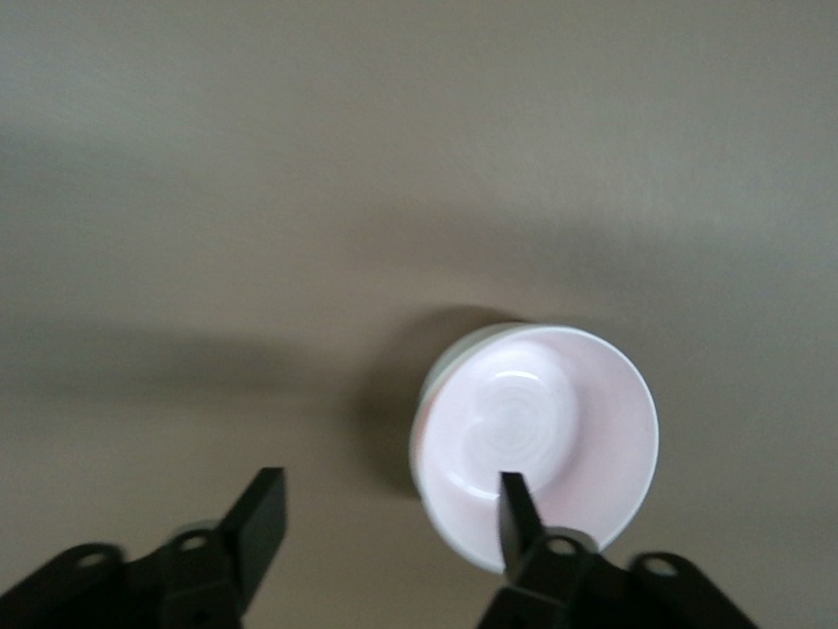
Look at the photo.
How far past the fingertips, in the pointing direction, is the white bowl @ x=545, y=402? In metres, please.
0.104
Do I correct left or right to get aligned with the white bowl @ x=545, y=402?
right
